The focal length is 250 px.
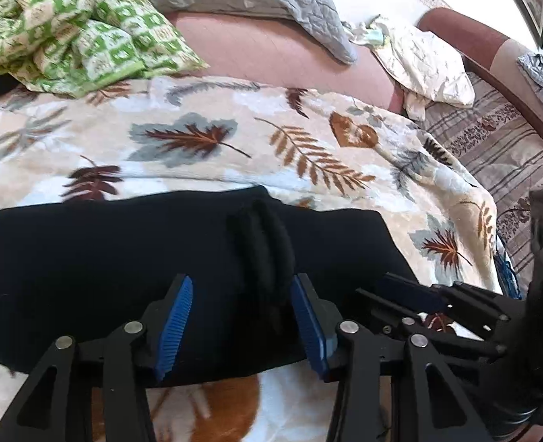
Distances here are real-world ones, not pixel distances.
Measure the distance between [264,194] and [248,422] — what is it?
0.595ft

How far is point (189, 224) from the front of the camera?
17.6 cm

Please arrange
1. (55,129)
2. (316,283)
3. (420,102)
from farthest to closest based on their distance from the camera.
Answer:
(420,102)
(55,129)
(316,283)

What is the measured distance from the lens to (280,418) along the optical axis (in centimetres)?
12.3

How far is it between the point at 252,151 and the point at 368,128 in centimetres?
30.1

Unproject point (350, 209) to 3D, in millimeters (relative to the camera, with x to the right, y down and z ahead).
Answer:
(78, -11, 236)

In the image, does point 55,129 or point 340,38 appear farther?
point 340,38

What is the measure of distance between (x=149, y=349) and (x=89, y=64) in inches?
16.65

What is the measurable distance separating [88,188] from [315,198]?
241 millimetres

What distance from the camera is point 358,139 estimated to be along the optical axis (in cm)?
43.1

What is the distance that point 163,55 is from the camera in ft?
1.143

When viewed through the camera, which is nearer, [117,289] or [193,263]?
[117,289]

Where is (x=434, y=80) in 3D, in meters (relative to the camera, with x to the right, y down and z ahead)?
(0.501, -0.405, 0.530)

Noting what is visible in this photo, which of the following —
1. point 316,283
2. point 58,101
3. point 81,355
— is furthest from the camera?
point 58,101

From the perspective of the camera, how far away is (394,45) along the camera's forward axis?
0.540 metres

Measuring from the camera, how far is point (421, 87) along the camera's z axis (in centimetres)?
56.0

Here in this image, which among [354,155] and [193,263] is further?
[354,155]

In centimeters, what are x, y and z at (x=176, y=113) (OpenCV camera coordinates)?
(-13.4, -15.5, 31.2)

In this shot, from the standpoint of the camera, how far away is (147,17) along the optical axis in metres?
0.302

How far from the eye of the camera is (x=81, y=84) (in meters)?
0.263

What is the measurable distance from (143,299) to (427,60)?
33.74 inches

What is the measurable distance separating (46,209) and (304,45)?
0.606 meters

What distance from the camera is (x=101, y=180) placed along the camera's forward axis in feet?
0.646
